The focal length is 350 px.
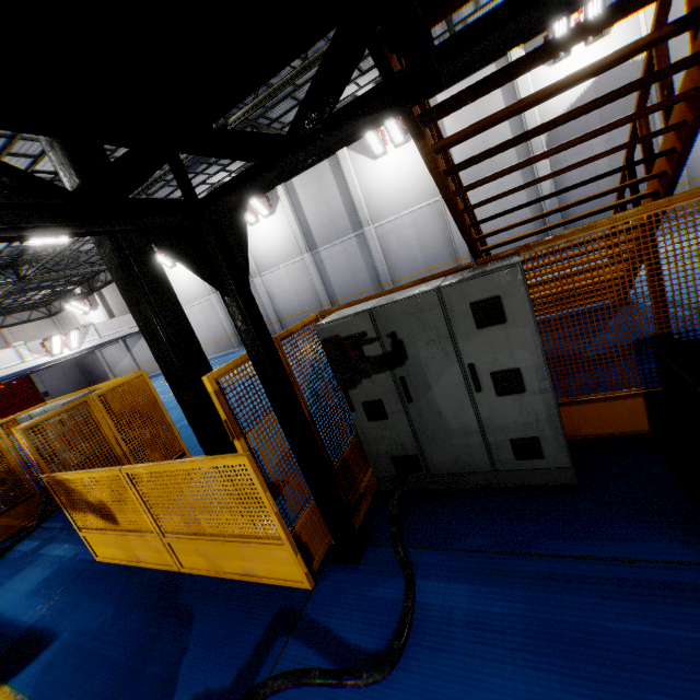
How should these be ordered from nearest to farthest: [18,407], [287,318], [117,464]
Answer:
1. [117,464]
2. [287,318]
3. [18,407]

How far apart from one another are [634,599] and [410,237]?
1701 centimetres

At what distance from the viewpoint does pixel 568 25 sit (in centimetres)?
1230

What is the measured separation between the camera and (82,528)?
5082 millimetres

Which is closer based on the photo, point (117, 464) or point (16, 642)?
point (16, 642)

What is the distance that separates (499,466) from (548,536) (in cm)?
74

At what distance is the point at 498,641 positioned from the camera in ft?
7.76

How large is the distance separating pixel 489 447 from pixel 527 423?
0.47m

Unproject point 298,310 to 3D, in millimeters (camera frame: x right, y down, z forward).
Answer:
(-3231, -2483, 21766)

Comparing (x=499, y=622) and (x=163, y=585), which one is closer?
(x=499, y=622)

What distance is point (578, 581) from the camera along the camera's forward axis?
2.54 m

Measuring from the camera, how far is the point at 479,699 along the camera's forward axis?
2.12m

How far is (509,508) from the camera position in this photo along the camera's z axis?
3367mm

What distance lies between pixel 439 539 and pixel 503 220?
15.9 meters

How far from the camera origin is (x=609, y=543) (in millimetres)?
2709

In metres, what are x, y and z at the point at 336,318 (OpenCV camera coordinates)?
(-0.14, -0.33, 3.70)

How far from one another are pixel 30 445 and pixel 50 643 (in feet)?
7.91

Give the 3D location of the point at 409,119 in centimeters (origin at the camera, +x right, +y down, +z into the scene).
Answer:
(49, -189, 287)

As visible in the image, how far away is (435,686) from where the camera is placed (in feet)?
7.41

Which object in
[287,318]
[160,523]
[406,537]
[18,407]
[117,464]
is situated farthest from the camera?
[18,407]

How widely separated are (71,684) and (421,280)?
17.2ft

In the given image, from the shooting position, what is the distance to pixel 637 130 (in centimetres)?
438
